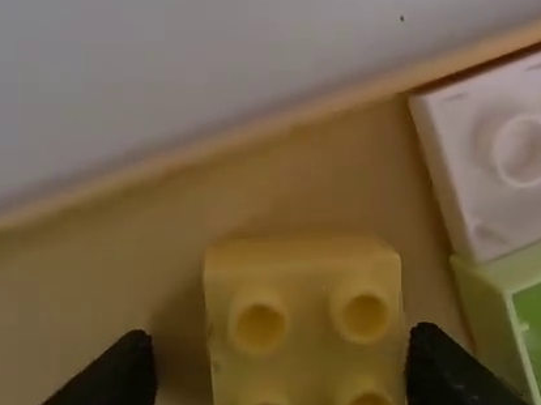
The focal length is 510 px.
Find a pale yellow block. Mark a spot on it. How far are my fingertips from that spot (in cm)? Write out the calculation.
Where the fingertips would meet: pixel (283, 356), depth ≈ 9.5 cm
Pale yellow block: pixel (305, 316), depth ≈ 8.5 cm
Ahead = object depth - fingertip depth = 8.5 - 9.5 = -1.0 cm
Right of the fingertips ≈ 0.4 cm
Down from the fingertips ≈ -1.0 cm
Total distance = √(ahead² + right² + down²) = √((-1.0)² + 0.4² + (-1.0)²) = 1.5 cm
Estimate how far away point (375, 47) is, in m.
0.100
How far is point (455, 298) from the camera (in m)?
0.107
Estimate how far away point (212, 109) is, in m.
0.098
